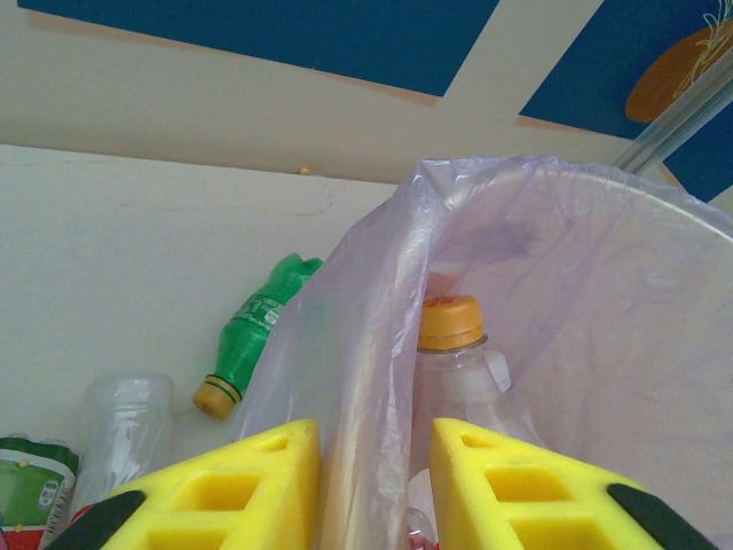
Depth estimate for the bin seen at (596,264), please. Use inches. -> roughly 8.8 inches
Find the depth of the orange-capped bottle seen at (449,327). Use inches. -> roughly 7.5 inches
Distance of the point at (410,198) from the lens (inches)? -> roughly 4.8 inches
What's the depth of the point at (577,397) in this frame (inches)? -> roughly 10.5 inches
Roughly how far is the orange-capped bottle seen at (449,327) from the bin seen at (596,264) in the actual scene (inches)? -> roughly 3.5 inches
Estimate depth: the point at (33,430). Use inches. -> roughly 12.1 inches
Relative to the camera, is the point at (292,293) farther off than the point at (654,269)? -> yes
